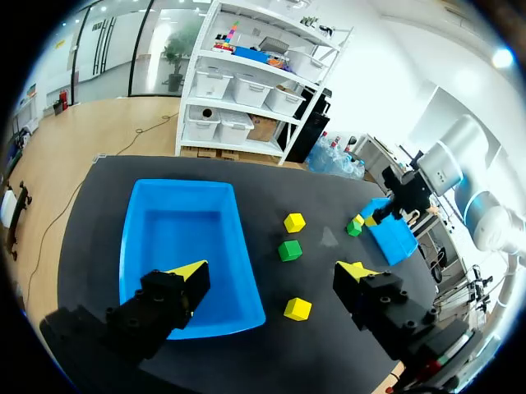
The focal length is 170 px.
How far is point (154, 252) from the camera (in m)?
0.22
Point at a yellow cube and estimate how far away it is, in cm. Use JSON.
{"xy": [298, 308], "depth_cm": 23.1}
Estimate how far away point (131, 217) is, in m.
0.18
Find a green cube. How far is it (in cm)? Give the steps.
Pixel: (289, 249)
Edge pixels: (279, 254), (300, 246)
Size in pixels = √((300 - 279)² + (254 - 246)²) = 22 px
Actual size ≈ 4.1 cm
Distance from the camera = focal length · actual size / size in pixels = 170 · 4.1 / 22 = 31.7 cm
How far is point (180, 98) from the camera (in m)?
2.19
